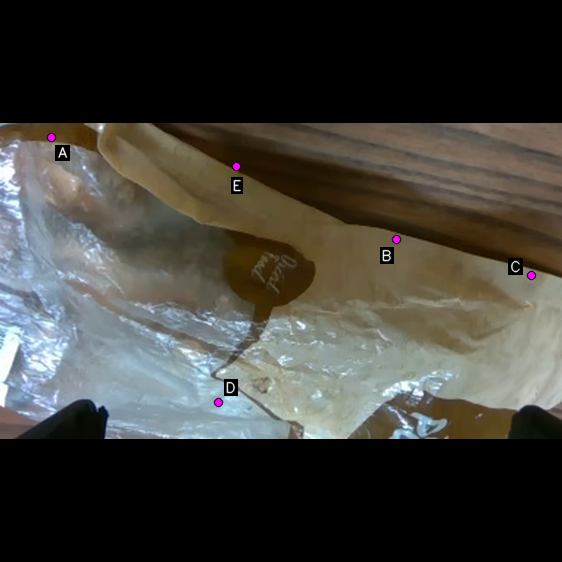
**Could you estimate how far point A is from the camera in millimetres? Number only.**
111

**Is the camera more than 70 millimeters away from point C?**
Yes.

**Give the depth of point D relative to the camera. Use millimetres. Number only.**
138

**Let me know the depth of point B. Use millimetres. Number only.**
130

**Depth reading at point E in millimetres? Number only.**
140

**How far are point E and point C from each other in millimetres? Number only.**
88

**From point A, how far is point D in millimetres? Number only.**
80

